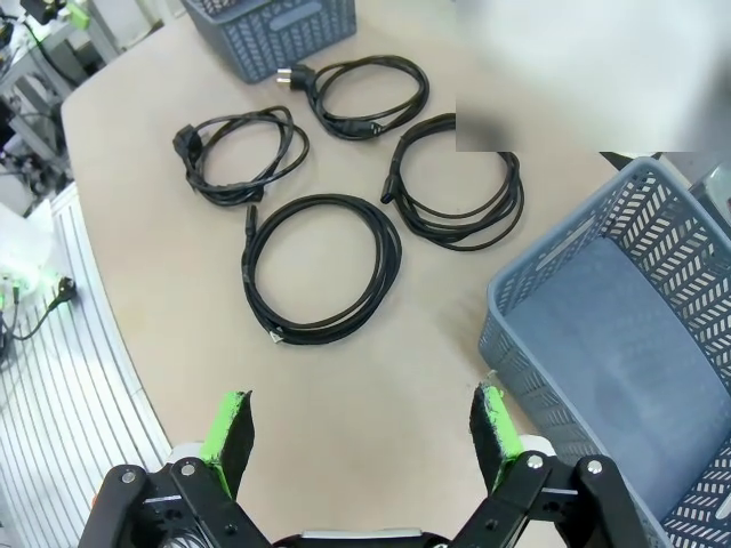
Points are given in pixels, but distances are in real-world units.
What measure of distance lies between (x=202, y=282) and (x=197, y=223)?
82 millimetres

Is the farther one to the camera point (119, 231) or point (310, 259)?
point (119, 231)

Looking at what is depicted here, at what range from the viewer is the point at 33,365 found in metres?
0.579

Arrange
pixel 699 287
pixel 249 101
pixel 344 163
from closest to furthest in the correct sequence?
pixel 699 287, pixel 344 163, pixel 249 101

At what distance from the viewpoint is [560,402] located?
0.246 meters

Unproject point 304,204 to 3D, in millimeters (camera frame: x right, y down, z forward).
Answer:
(-69, -86, 451)

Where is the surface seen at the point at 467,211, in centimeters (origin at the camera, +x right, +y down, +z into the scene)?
(11.0, -7.7, 43.6)

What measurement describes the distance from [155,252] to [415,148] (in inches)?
13.40

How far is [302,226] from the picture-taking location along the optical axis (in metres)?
0.451

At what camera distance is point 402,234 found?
434 mm

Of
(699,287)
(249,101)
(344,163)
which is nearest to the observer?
(699,287)

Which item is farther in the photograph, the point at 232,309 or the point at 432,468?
the point at 232,309

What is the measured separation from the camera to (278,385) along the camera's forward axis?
1.273ft

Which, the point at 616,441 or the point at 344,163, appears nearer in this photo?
the point at 616,441

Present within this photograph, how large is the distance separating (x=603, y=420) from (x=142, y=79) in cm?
85.9

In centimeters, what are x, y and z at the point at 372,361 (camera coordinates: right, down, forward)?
(0.6, 7.5, 38.7)

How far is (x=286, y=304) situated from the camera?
1.374ft

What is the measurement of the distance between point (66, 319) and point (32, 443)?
24.7 cm

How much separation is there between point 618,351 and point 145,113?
2.412 ft

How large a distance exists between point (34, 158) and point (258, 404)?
228.9 cm

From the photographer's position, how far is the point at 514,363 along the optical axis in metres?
0.294

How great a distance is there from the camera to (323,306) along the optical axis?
413 mm

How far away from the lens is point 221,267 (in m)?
0.444
